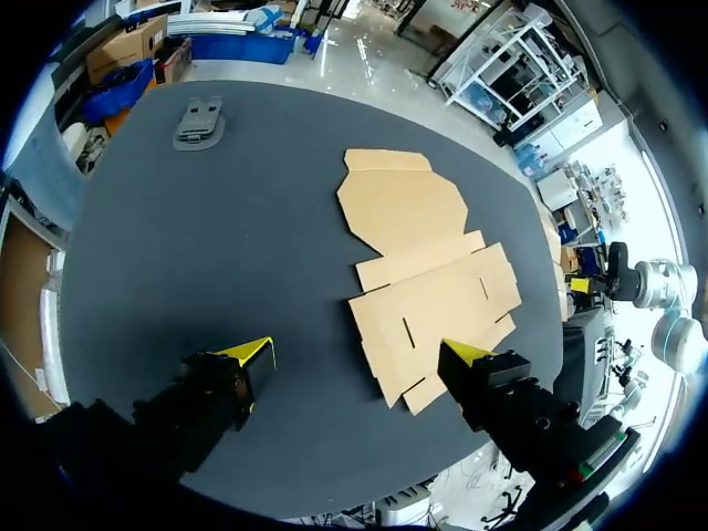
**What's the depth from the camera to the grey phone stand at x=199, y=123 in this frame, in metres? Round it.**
0.24 m.

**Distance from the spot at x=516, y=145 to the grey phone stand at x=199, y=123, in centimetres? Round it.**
415 cm.

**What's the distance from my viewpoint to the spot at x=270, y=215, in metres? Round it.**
0.26 m.

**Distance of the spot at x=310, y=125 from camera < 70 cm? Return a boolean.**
True

